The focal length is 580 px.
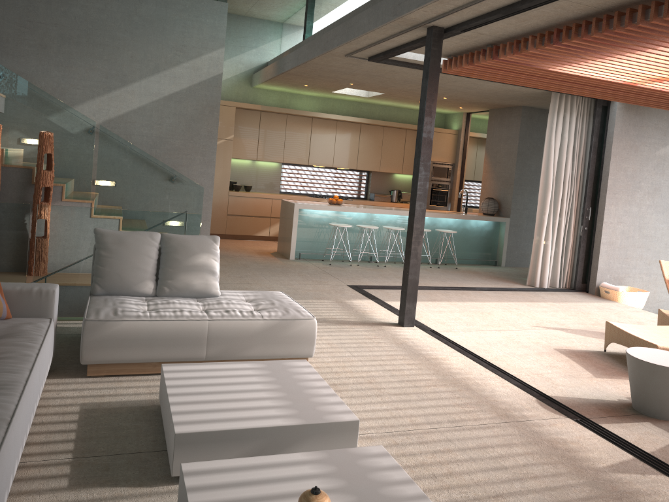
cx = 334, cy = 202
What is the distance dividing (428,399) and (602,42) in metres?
3.28

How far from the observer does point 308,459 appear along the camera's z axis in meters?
2.46

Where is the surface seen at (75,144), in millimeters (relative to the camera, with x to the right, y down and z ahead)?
(-3029, -682, 6750)

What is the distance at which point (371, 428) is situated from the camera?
3.38 m

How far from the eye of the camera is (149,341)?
3804 mm

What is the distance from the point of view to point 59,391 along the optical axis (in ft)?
11.5

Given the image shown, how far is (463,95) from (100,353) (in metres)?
7.75

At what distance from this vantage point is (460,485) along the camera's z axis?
2837 mm

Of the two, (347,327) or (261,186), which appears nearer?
(347,327)

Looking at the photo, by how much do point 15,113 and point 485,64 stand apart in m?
5.27

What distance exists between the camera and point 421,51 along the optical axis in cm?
677

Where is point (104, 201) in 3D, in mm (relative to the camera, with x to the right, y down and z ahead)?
(-2757, -10, 6911)

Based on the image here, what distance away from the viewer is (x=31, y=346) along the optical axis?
3078 millimetres

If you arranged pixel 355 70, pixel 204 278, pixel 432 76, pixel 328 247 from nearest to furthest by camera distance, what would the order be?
pixel 204 278, pixel 432 76, pixel 355 70, pixel 328 247

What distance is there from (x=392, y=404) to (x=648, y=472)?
4.84 ft

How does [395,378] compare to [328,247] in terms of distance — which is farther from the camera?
[328,247]

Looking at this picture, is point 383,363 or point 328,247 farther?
point 328,247

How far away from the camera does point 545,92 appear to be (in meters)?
8.81

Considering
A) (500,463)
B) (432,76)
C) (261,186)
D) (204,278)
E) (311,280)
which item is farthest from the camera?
(261,186)

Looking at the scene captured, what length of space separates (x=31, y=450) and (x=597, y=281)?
7.93 metres

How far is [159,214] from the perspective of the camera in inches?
201

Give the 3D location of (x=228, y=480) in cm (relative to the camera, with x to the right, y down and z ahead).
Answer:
(-41, 108, 224)

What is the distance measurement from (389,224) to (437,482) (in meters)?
7.15
